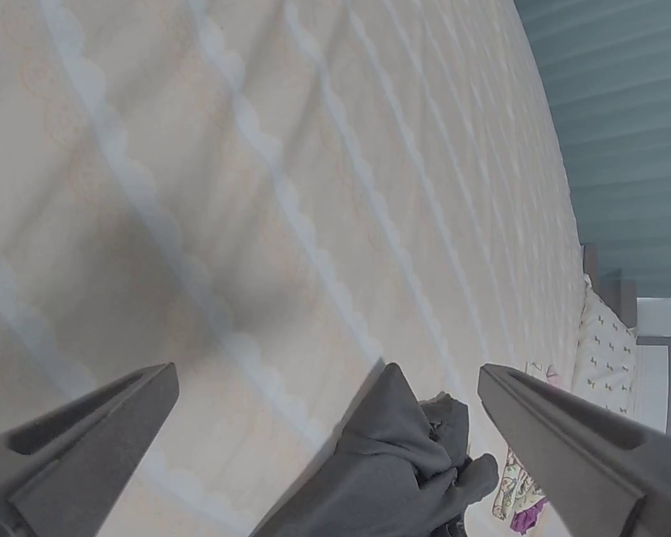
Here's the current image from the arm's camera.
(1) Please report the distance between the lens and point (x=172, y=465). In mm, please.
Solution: 153mm
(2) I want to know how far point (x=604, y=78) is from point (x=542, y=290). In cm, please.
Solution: 103.9cm
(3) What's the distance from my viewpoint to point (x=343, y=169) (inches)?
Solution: 9.1in
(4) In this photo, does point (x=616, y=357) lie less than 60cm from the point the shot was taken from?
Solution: No
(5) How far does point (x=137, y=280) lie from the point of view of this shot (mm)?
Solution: 142mm
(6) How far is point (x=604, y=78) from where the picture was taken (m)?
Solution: 0.952m
